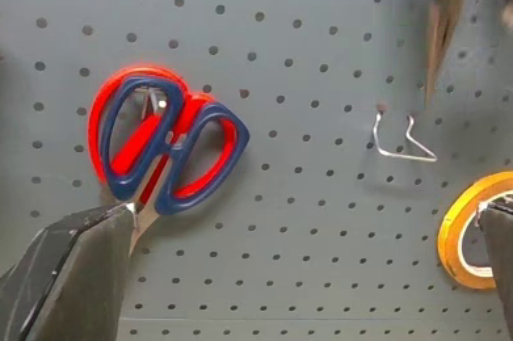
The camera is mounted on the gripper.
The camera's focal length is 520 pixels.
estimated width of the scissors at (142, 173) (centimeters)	8.4
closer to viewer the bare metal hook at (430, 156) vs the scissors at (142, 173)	scissors
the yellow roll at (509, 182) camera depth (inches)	16.0
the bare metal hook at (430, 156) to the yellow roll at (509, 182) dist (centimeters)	7.2
